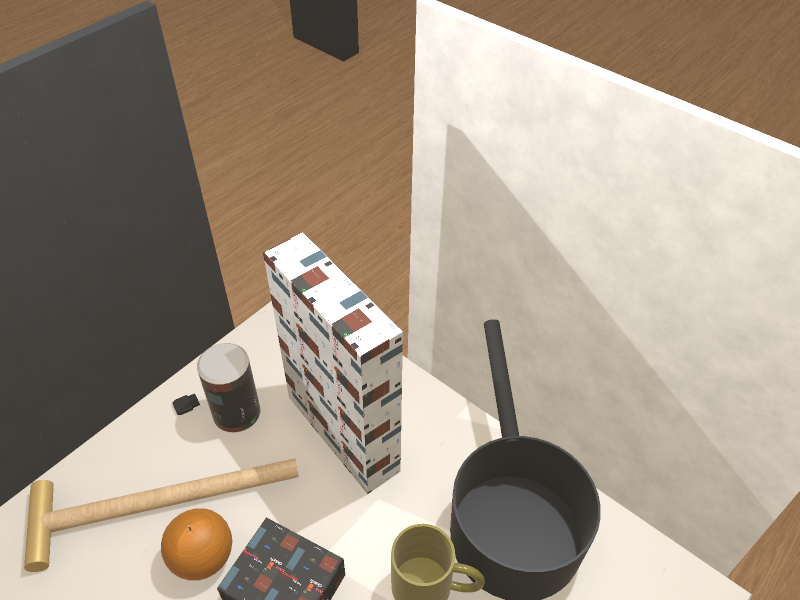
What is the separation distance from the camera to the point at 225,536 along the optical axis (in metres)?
0.871

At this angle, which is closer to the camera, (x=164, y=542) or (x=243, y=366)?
(x=164, y=542)

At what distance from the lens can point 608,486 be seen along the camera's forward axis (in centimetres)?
151.4

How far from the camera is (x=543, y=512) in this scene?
949mm

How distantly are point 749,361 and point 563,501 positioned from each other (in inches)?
14.42

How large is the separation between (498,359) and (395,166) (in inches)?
77.83

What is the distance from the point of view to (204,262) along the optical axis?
4.550 ft

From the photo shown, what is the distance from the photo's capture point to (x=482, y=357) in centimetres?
155.1

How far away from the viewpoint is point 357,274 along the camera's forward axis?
2472 mm

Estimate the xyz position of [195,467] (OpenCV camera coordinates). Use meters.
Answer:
(-0.272, 0.223, 0.993)

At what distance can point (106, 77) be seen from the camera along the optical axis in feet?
3.403

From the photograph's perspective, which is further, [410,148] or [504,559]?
[410,148]

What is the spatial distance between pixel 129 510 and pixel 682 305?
819 millimetres

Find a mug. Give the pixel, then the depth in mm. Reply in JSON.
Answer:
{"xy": [427, 564], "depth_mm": 903}

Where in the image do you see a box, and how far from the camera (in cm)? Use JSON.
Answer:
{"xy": [338, 359], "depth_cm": 81.0}

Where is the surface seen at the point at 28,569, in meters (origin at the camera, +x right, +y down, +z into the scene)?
(-0.442, 0.320, 0.888)

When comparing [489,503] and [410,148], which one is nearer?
[489,503]

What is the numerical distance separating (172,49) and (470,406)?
2.919 meters

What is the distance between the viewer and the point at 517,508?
0.953 meters
